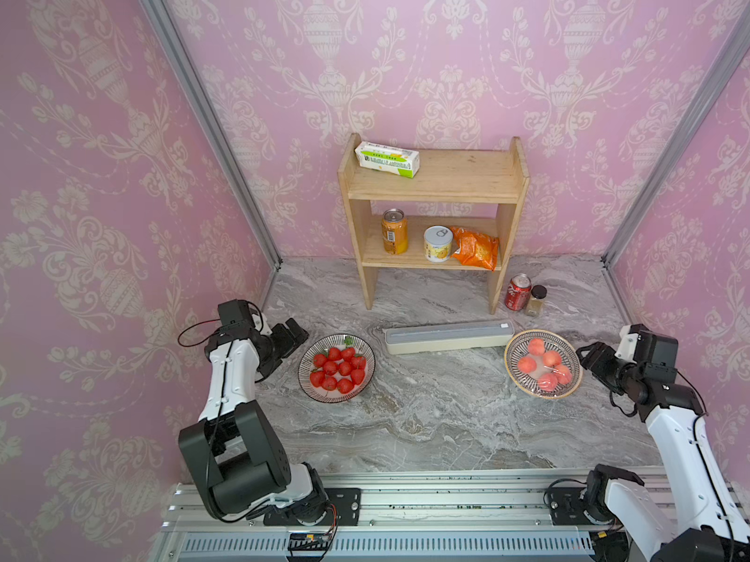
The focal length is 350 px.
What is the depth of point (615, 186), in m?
1.044
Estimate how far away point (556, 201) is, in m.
1.082
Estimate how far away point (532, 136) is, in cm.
92.2
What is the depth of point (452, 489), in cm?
78.8
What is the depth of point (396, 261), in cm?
93.0
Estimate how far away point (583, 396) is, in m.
0.919
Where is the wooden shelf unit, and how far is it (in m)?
(436, 209), 1.105 m
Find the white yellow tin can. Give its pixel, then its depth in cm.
(438, 240), 90.2 cm
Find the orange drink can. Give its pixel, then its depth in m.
(394, 225), 0.862 m
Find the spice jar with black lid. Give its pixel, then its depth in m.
(535, 308), 1.044 m
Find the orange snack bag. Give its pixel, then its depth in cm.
(474, 248), 89.1 cm
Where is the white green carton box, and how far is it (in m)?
(404, 162), 0.773 m
